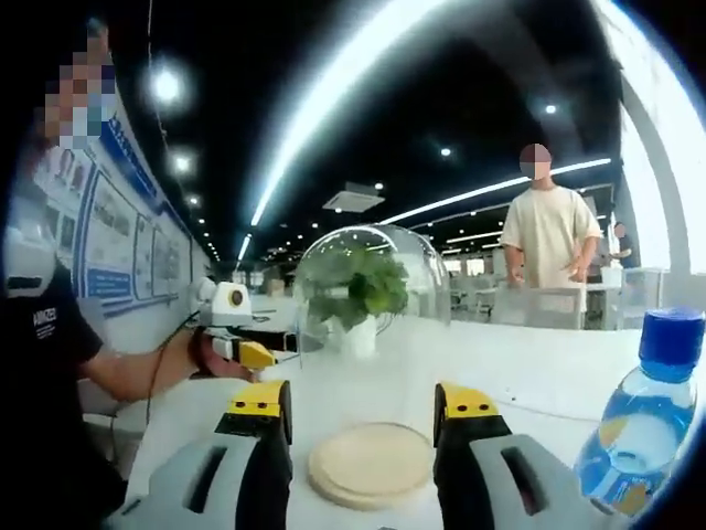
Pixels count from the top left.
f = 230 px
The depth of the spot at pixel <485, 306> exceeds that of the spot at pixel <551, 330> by 284 centimetres.
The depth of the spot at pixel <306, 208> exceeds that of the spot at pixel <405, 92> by 261 centimetres.
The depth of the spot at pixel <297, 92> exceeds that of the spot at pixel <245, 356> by 156 centimetres.
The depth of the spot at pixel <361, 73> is 165 centimetres.
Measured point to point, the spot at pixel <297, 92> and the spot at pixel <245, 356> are 252 centimetres apart.
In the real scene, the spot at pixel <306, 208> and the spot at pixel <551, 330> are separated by 454 centimetres, point to point.
